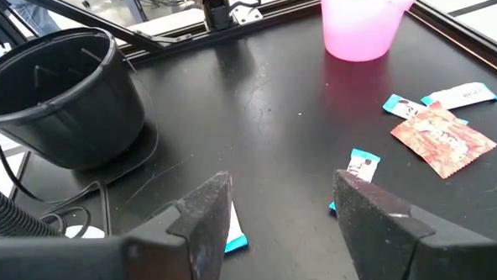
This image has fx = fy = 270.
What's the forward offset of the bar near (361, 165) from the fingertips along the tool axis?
0.198 meters
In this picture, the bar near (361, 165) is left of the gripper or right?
Right
